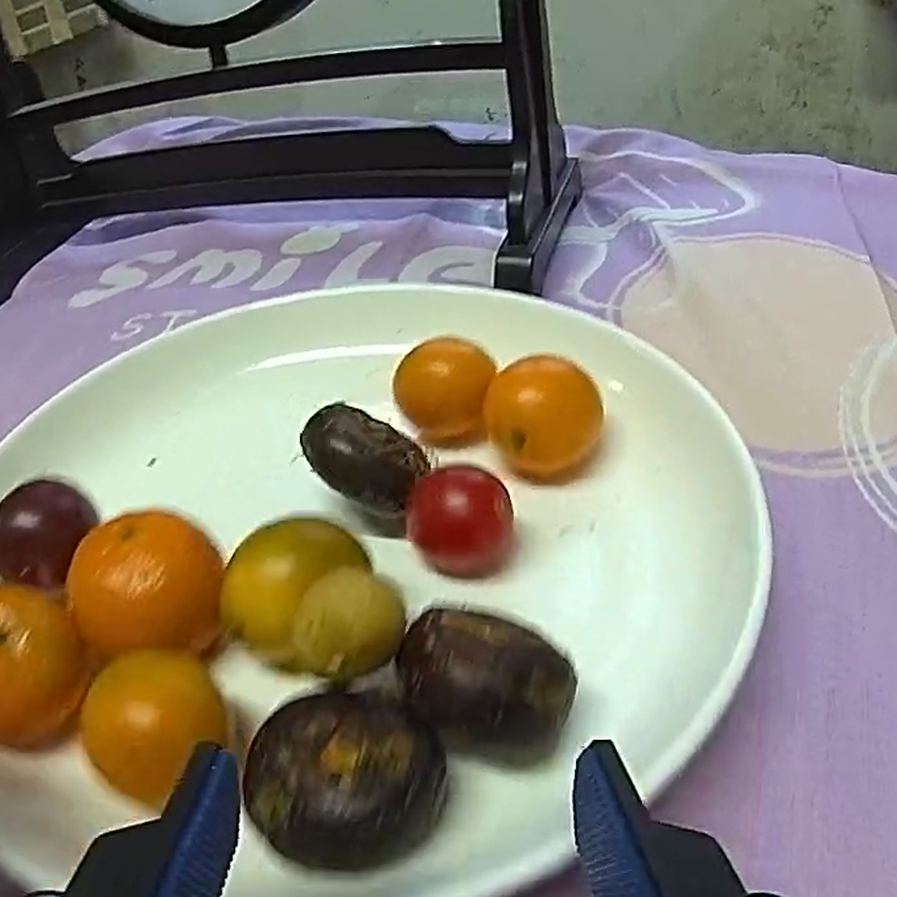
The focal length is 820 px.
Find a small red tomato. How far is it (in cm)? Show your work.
Pixel: (461, 518)
Endpoints: (459, 465), (459, 577)
Size in pixels = 577 - 465 = 112 px
Physical size: about 3.1 cm
Distance = focal length * physical size / size in pixels = 820 * 3.1 / 112 = 22.7 cm
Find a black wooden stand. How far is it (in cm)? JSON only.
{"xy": [274, 171], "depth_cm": 42.0}
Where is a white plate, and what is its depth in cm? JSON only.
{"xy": [683, 501], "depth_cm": 23.0}
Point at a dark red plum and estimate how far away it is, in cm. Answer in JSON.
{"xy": [38, 527], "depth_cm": 22.7}
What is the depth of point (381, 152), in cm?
39.4
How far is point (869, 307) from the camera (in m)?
0.30
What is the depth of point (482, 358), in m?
0.27
